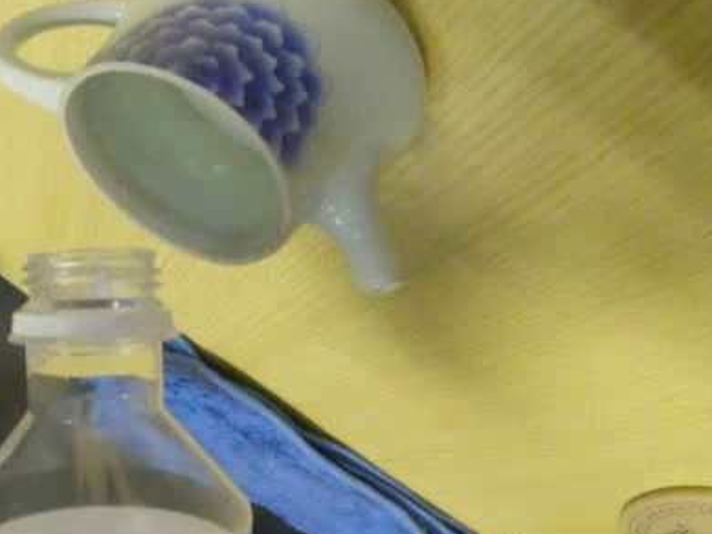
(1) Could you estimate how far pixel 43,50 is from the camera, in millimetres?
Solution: 178
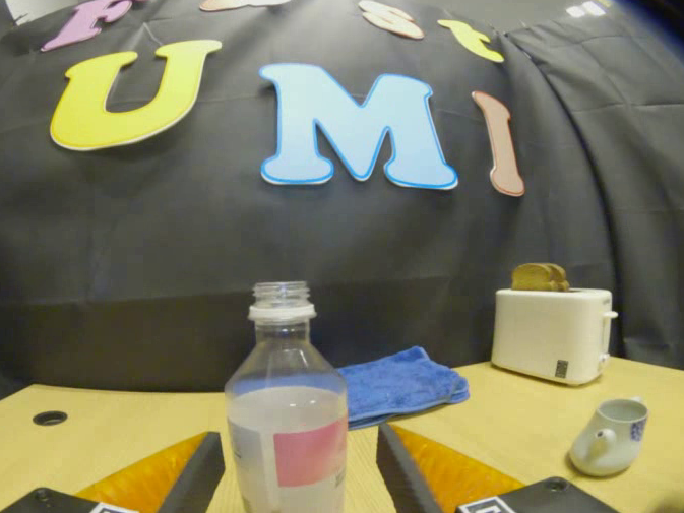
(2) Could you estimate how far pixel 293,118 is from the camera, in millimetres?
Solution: 539
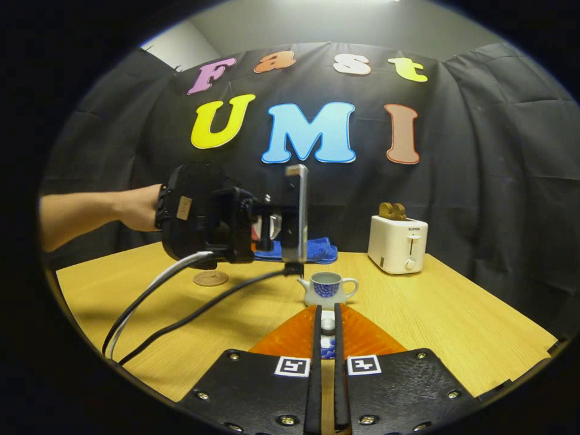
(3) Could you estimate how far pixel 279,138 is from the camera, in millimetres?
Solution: 683
